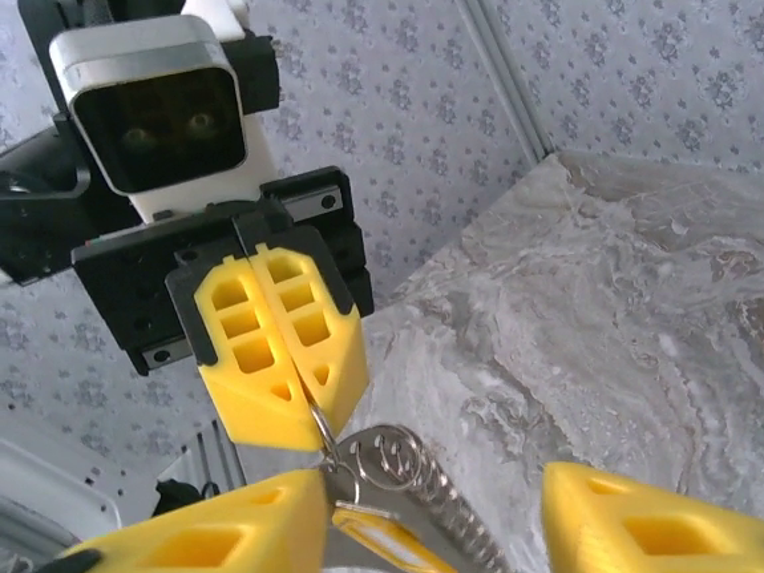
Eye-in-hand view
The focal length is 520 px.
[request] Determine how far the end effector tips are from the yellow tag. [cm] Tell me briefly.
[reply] 6.8 cm.
